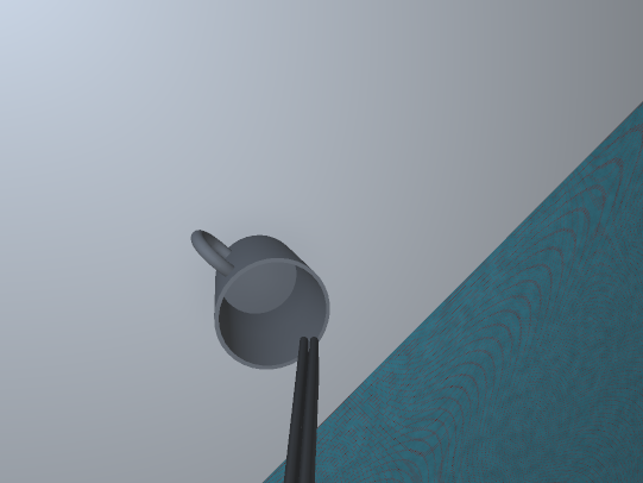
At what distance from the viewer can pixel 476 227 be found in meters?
0.415

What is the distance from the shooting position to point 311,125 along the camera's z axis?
0.336 m

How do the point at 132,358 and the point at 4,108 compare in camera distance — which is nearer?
the point at 4,108

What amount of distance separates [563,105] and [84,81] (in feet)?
1.721

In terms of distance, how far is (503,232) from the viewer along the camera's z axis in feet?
1.405

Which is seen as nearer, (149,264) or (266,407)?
(149,264)

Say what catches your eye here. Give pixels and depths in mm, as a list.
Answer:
- mug (263, 299): 349 mm

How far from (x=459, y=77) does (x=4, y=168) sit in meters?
0.441

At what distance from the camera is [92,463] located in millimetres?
332

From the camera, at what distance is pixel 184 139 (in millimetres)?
306

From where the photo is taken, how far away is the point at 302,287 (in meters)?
0.328

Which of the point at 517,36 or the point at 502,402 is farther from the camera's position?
the point at 502,402

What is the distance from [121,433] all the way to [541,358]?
206.5 centimetres

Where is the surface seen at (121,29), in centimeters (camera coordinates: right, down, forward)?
(-16.7, -17.7, 27.8)

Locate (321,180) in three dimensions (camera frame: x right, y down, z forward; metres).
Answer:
(0.000, -0.064, 0.349)

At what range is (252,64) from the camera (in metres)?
0.311

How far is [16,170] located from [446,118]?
1.347 feet

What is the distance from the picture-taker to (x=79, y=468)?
1.080 ft
